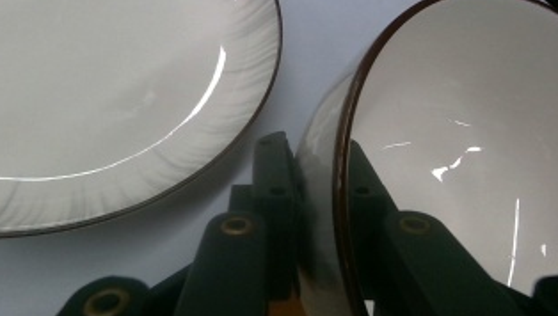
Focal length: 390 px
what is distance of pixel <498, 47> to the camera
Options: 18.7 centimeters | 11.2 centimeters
11.2 centimeters
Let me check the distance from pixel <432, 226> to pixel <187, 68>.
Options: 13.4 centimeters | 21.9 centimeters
13.4 centimeters
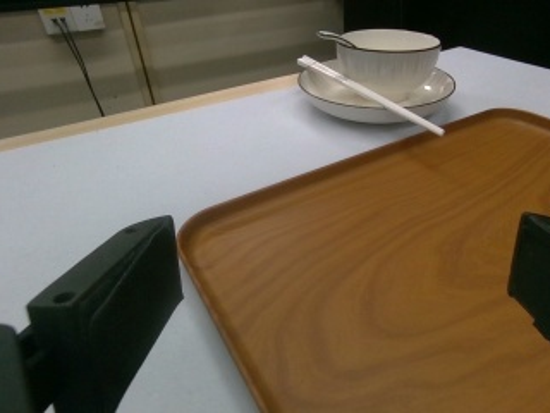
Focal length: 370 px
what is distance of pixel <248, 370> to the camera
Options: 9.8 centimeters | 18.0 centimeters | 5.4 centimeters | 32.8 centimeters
18.0 centimeters
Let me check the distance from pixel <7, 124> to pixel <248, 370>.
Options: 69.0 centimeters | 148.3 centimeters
148.3 centimeters
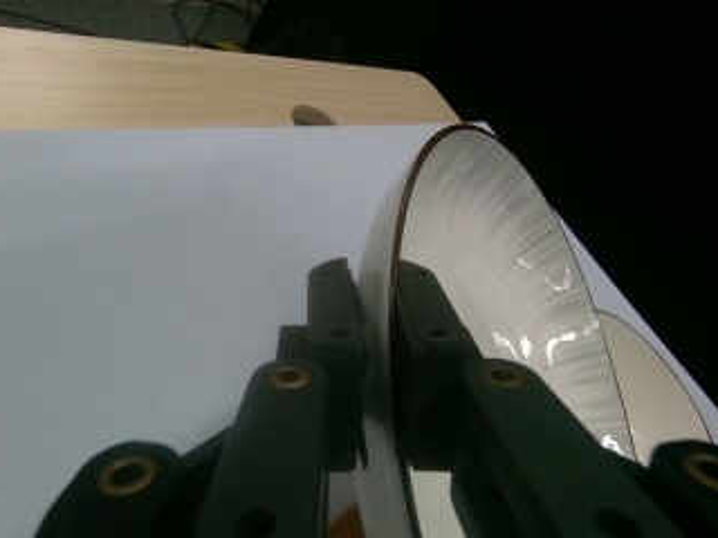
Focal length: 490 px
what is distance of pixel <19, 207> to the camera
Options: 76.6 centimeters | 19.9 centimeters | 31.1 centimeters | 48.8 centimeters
19.9 centimeters
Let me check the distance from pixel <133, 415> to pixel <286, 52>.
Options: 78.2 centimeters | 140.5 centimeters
140.5 centimeters
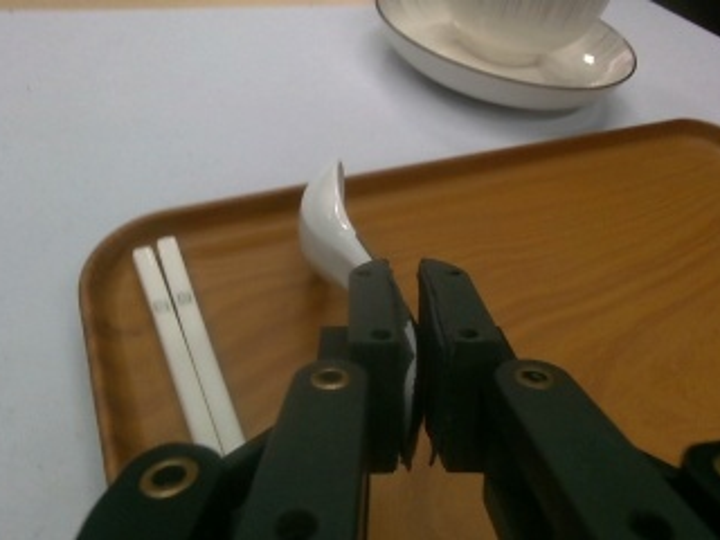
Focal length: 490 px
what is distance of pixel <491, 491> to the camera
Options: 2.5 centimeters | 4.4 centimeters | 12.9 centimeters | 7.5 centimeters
7.5 centimeters
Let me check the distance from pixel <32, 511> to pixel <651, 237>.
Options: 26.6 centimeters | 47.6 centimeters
26.6 centimeters
